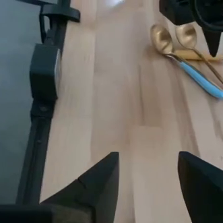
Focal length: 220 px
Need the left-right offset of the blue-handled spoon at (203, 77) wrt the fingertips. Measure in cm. right by 10.9
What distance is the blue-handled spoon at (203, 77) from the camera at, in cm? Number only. 34.8
